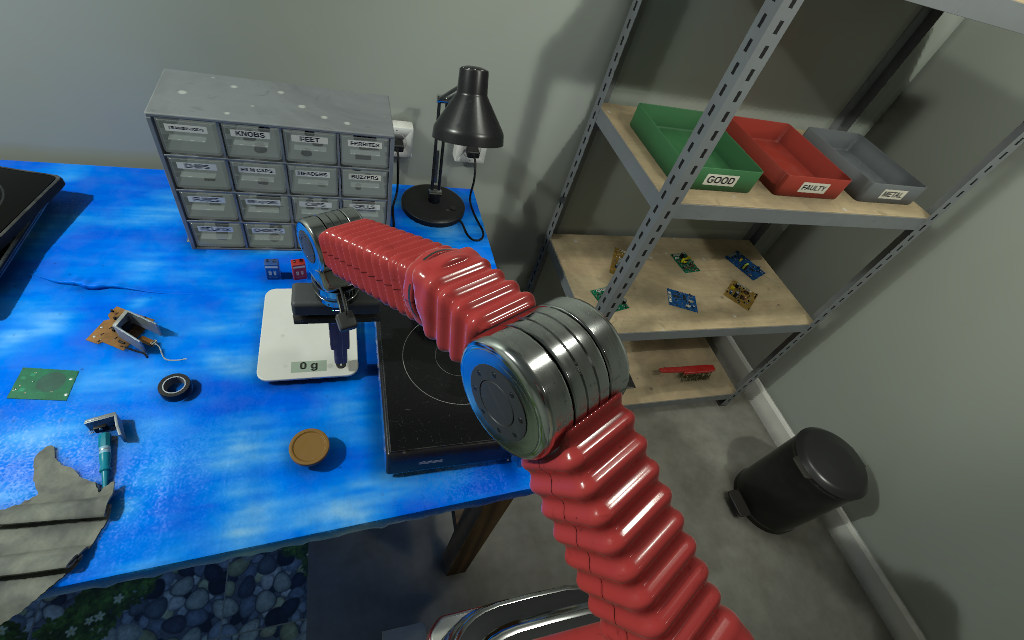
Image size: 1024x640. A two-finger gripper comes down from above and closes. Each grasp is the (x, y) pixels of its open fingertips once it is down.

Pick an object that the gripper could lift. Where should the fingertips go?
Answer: [[284, 459], [336, 445]]

